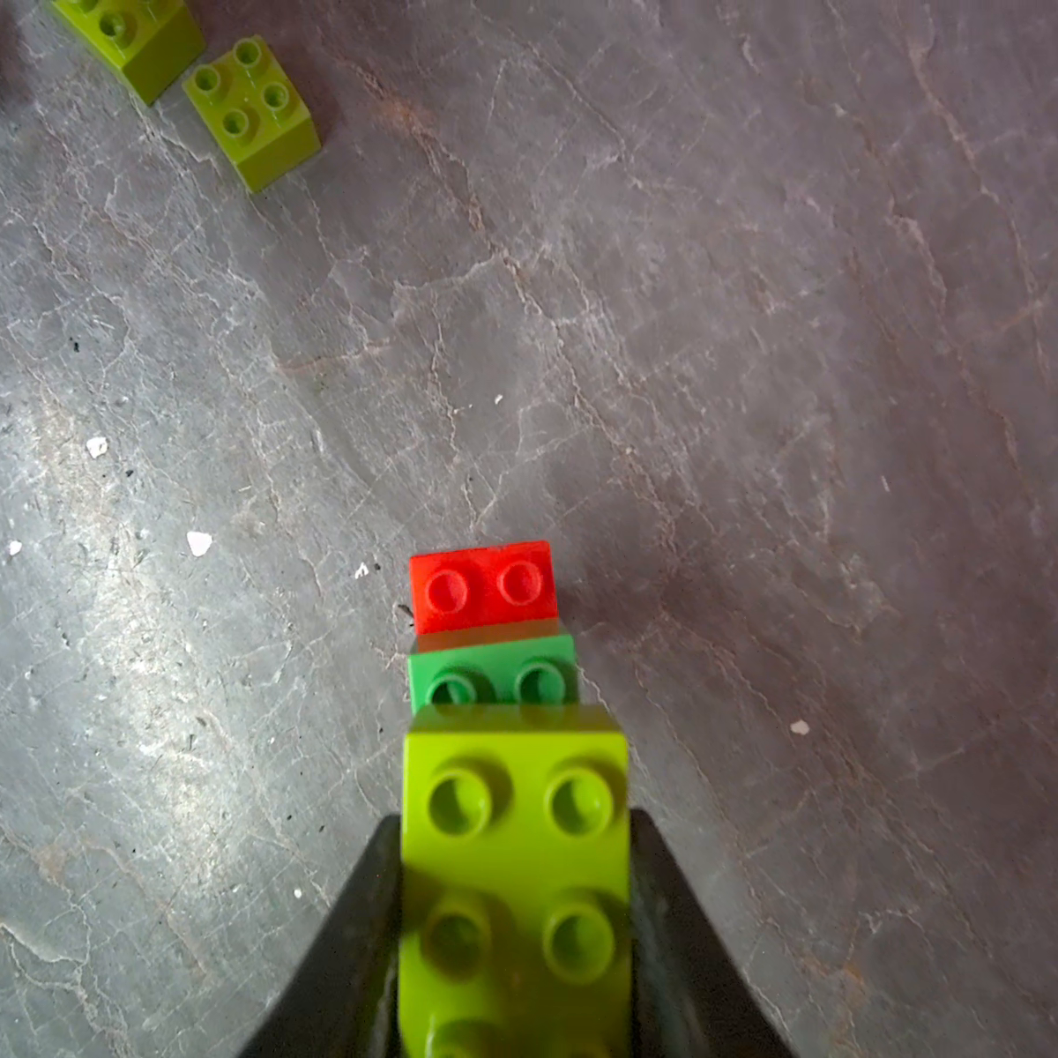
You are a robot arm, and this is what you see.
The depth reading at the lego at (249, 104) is 20 cm.
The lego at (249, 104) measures 3 cm across.
